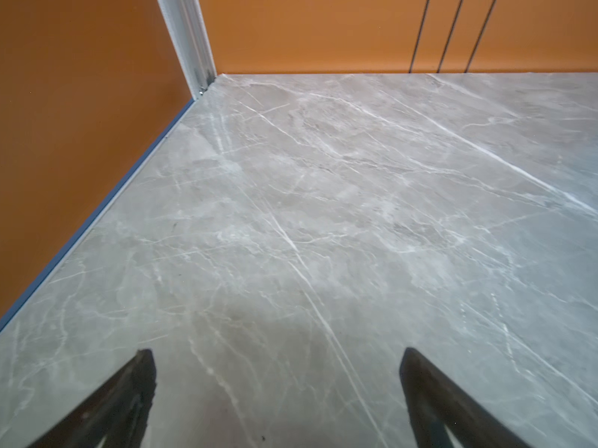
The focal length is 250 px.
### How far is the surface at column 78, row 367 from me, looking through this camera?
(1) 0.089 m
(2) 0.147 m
(2)

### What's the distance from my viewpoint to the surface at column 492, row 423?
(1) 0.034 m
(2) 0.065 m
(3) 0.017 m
(2)

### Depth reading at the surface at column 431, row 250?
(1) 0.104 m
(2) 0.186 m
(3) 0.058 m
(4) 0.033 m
(2)

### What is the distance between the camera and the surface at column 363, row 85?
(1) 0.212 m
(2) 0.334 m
(2)

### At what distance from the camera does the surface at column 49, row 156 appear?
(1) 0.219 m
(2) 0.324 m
(1)

